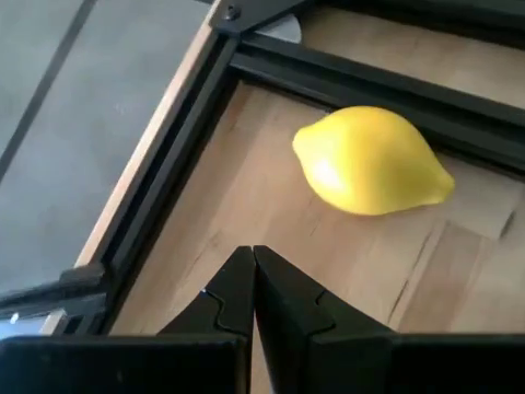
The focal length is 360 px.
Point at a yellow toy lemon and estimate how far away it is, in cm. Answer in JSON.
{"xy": [375, 174], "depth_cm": 13.1}
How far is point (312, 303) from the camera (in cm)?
6.8
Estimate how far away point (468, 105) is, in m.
0.136
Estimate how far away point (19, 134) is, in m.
1.433
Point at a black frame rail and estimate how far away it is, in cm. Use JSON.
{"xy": [504, 137], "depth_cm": 13.2}
